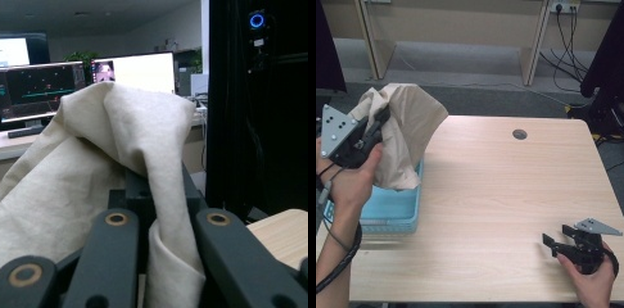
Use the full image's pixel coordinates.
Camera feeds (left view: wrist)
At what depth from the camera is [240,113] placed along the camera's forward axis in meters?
1.520

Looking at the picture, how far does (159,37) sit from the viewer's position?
20.708ft

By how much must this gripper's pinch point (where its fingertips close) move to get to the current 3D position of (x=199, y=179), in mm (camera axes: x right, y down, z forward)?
(320, 171, 1905)

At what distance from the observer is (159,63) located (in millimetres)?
2067

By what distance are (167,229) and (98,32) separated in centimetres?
699.0

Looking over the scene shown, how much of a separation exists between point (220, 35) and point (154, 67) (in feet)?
2.317

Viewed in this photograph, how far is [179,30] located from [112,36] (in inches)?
65.89

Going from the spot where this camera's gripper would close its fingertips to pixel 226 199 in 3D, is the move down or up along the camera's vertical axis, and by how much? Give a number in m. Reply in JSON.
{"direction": "down", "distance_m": 0.268}

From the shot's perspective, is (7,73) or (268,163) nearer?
(268,163)

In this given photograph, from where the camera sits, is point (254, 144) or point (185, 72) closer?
point (254, 144)

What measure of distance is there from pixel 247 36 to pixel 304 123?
1.639 ft

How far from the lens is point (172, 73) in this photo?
2099 millimetres

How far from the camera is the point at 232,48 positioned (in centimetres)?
143.4

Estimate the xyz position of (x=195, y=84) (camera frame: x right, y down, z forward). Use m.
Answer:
(0.407, -0.692, 2.804)

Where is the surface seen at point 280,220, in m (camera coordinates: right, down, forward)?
(0.304, 0.160, 0.699)

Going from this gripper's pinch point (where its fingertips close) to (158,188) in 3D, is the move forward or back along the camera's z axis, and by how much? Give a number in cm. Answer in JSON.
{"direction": "back", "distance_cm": 3.5}

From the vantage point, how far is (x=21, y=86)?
5.871 feet

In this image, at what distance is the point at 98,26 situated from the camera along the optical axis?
19.981 feet

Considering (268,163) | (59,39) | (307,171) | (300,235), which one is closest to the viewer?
(300,235)

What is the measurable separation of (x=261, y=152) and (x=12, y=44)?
431.1 cm

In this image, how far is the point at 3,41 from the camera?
4.194m

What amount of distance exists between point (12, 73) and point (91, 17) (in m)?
4.516

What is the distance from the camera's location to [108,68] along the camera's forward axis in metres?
1.996

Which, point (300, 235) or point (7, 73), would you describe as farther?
point (7, 73)

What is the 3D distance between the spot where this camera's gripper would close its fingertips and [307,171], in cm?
140.8

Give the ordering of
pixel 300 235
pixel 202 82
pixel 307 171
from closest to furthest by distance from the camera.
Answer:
1. pixel 300 235
2. pixel 307 171
3. pixel 202 82

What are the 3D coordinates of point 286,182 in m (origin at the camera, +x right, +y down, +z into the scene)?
(0.653, 0.143, 1.435)
